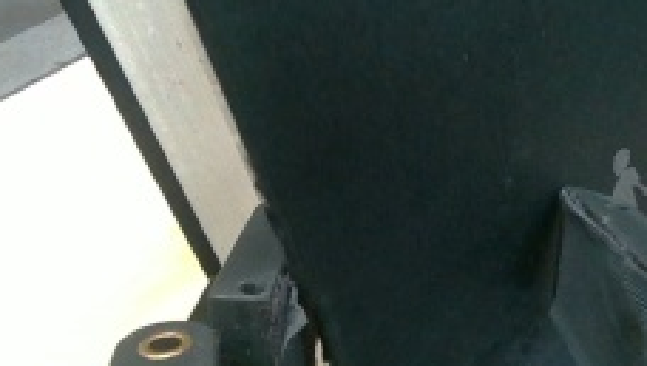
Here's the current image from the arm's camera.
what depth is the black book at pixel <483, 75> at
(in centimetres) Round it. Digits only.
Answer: 8
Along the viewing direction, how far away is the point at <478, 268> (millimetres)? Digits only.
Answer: 93
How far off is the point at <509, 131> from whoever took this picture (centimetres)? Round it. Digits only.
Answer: 9
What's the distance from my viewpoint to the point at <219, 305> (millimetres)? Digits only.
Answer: 70
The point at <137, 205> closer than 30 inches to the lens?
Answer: yes
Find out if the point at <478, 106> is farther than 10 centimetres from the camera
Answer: no
